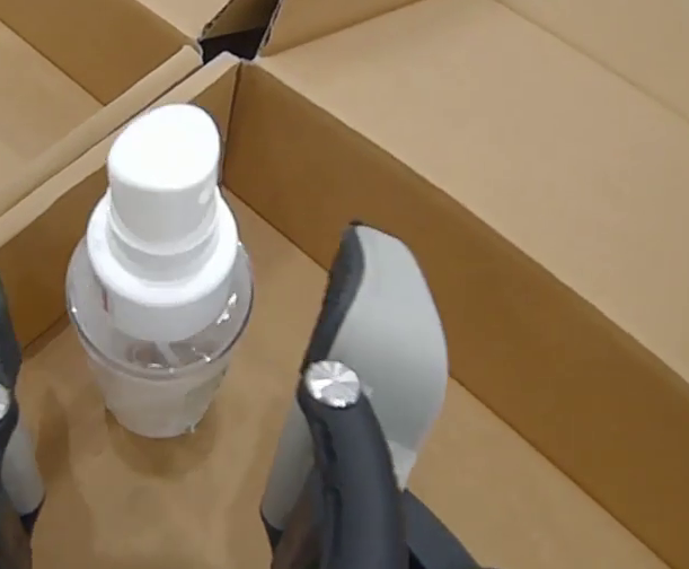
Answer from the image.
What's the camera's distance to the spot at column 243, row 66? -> About 177 mm
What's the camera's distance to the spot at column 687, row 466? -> About 188 mm
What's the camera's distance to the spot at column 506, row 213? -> About 180 mm
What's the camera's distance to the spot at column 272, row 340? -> About 210 mm
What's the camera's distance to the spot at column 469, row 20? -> About 288 mm
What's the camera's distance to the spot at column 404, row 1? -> About 259 mm
